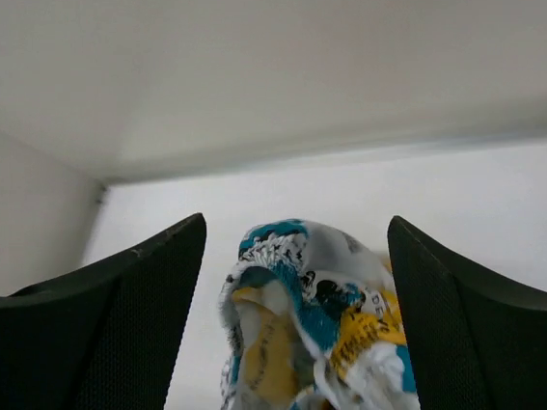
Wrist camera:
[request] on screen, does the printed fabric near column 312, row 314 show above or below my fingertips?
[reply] below
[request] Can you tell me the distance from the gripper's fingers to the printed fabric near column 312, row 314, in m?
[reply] 0.175 m
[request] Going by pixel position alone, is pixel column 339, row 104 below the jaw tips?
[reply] no
